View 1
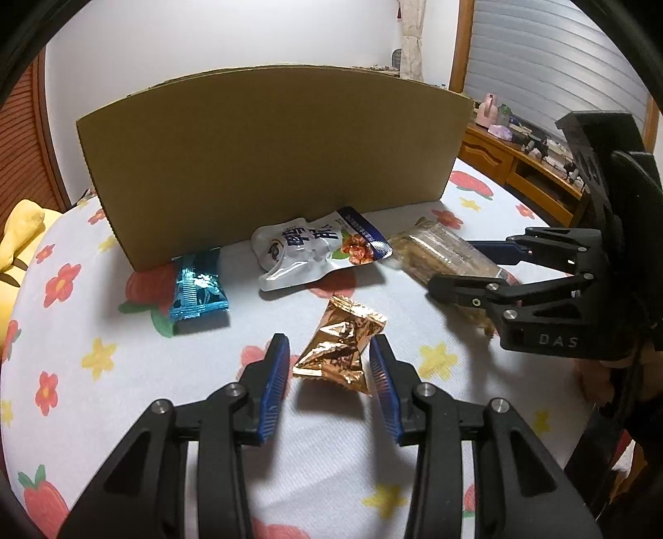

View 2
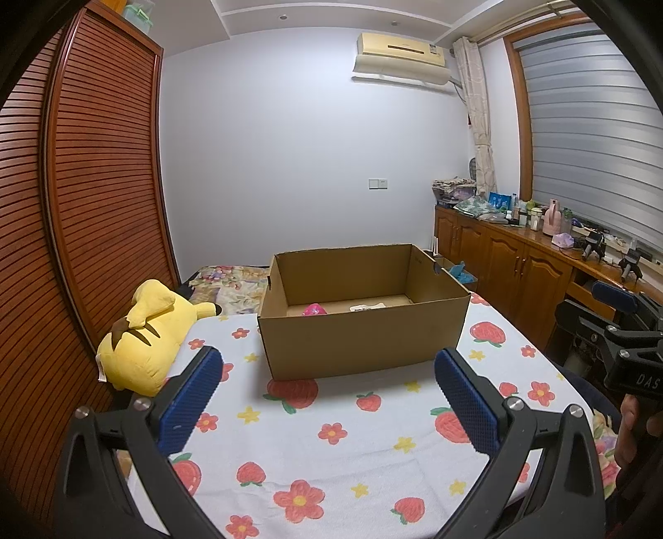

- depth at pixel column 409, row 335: 13.3 inches.
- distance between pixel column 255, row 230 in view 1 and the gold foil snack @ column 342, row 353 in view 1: 4.5 inches.
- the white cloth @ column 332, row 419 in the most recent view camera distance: 11.6 inches.
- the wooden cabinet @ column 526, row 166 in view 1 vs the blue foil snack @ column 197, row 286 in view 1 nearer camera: The blue foil snack.
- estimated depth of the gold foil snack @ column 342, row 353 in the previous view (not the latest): 4.2 inches.
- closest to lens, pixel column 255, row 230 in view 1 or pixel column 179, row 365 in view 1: Pixel column 179, row 365 in view 1.
